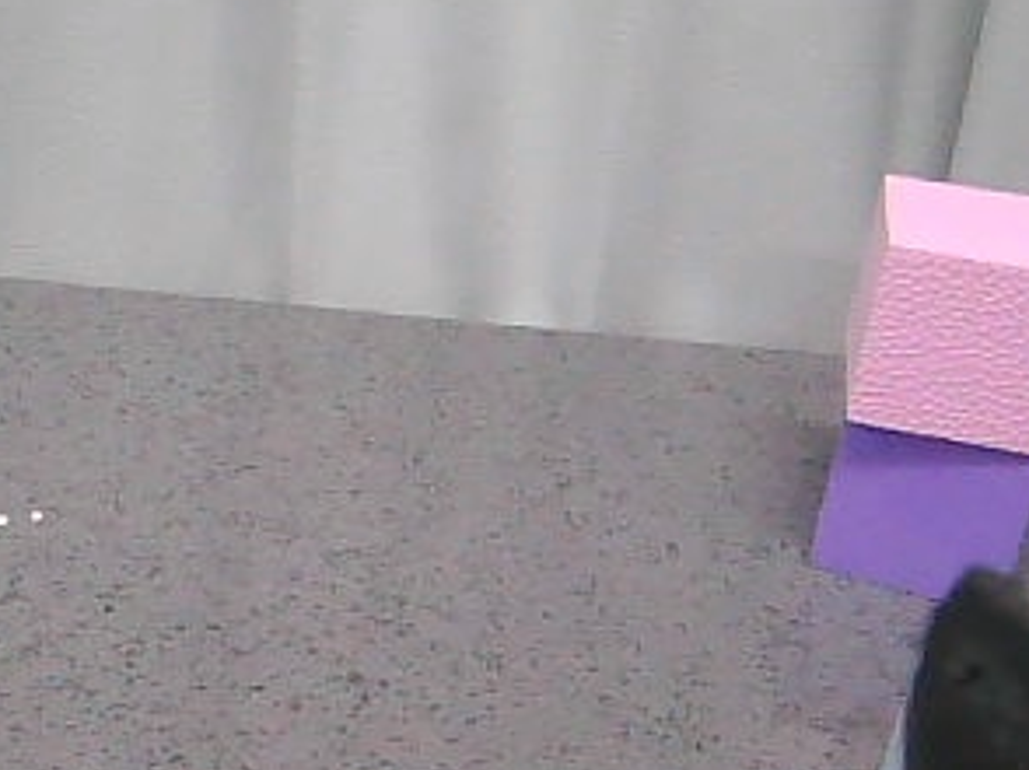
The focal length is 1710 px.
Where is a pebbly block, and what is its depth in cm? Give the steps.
Location: (981, 281)
Opposite edges: (950, 440), (994, 192)
Size in the image = sqrt((994 - 950)^2 + (440 - 192)^2) = 252 px
Actual size ≈ 8.1 cm
Depth = focal length * actual size / size in the image = 1710 * 8.1 / 252 = 55.0 cm
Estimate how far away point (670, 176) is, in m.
0.688
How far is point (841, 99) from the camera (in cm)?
67.1
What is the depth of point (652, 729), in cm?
48.8
